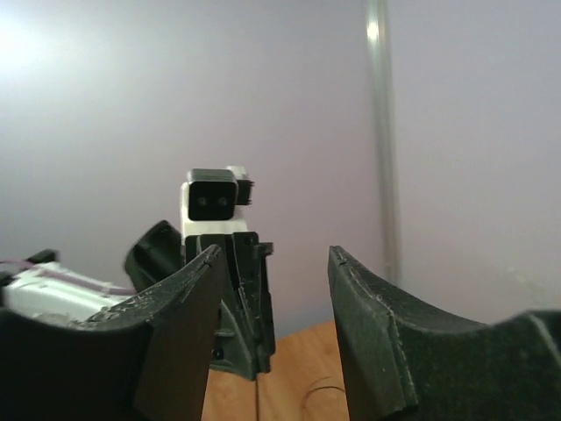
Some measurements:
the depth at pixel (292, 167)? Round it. 86 cm
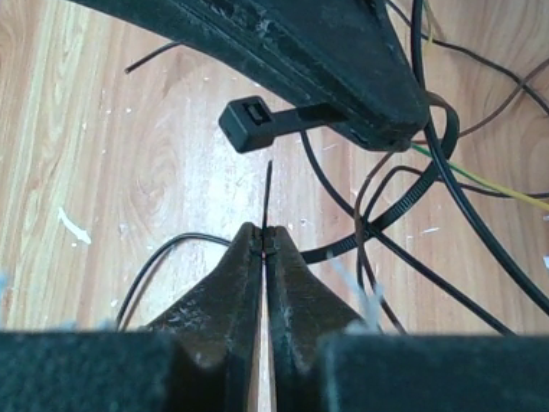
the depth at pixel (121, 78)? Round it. 33 cm
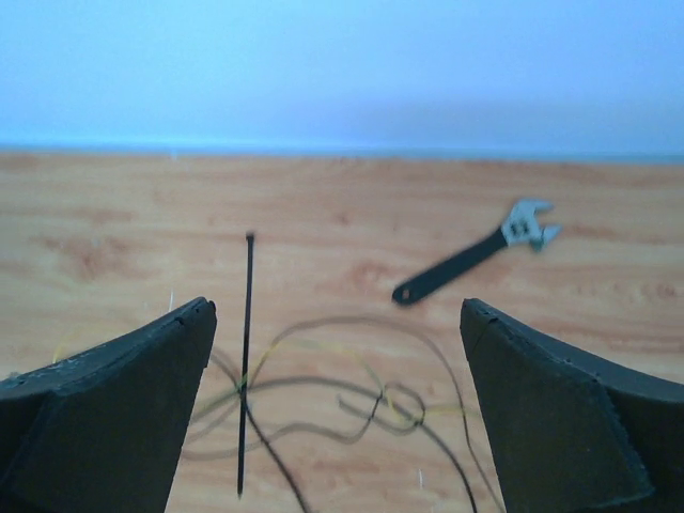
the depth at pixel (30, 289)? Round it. 45 cm
